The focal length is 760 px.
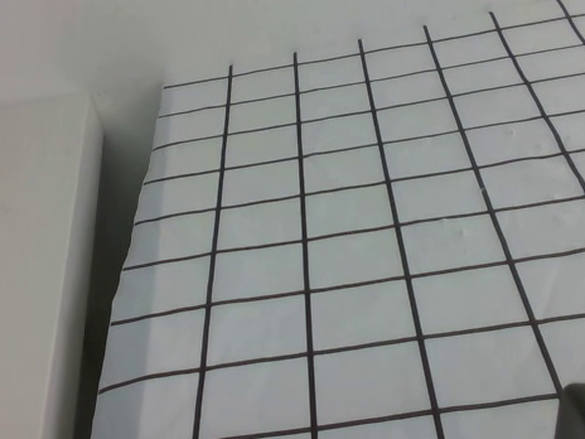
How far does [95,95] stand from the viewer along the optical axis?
590 millimetres

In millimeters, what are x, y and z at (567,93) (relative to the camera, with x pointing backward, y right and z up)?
(-465, 168, 76)

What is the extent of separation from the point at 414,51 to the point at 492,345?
28.2 centimetres

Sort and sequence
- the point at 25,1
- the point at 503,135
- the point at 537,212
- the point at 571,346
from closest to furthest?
the point at 571,346 < the point at 537,212 < the point at 503,135 < the point at 25,1

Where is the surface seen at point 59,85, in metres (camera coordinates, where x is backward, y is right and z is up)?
(-0.583, -0.174, 0.100)

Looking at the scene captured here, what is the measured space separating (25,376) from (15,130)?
0.254 meters

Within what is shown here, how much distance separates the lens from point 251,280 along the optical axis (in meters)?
0.384

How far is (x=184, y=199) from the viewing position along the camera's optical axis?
0.451 m

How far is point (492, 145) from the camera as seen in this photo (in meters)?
0.438

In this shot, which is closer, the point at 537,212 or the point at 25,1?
the point at 537,212

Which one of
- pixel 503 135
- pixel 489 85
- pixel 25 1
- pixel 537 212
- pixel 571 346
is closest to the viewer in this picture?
pixel 571 346

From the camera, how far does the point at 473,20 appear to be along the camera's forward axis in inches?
22.19

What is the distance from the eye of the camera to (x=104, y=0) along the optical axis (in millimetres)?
546

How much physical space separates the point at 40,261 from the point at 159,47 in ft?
0.687

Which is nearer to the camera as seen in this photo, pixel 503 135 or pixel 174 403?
pixel 174 403

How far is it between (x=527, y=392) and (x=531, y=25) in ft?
1.067

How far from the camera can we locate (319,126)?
489 mm

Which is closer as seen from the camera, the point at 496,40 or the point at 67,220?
the point at 67,220

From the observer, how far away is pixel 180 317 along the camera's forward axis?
1.221 ft

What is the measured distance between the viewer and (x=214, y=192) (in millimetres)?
453

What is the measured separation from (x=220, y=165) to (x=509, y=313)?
21.2 centimetres

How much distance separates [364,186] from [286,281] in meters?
0.084

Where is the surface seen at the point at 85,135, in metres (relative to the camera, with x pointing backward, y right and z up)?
(-0.545, -0.146, 0.059)
